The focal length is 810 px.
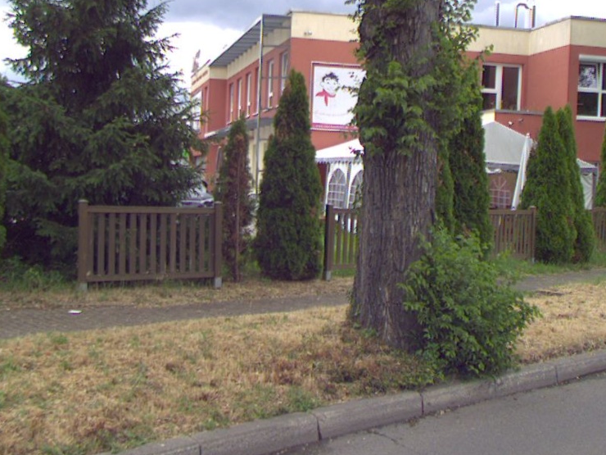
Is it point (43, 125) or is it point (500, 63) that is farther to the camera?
point (500, 63)

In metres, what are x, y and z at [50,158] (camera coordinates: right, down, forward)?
(-3.59, -0.94, 11.32)

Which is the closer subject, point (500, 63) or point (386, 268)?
point (386, 268)

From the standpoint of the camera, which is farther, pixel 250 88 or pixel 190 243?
pixel 250 88

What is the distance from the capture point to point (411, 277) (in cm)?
654

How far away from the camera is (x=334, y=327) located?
6.93 meters

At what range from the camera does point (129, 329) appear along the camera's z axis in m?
6.97

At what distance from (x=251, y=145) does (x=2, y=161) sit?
355cm

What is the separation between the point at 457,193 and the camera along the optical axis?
556 inches

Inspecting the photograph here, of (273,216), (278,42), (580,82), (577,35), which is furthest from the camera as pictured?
(580,82)

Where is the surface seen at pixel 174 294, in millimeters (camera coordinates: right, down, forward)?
(-1611, 808, 10137)

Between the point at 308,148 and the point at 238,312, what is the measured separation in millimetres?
4149

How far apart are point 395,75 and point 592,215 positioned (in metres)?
12.2

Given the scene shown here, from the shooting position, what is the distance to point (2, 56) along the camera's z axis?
39.9 ft

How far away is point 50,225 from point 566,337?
250 inches

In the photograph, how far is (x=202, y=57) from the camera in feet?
140

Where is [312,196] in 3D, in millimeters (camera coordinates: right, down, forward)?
(131, -438, 11850)

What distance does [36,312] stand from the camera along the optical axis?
8.62 meters

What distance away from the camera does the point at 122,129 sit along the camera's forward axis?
11.6 meters

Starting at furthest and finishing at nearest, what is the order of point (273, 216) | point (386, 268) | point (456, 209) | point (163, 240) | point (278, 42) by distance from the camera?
point (278, 42), point (456, 209), point (273, 216), point (163, 240), point (386, 268)

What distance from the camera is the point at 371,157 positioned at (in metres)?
6.72

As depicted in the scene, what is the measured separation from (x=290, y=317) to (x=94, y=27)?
18.5 feet

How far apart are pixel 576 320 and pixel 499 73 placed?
21.4 m
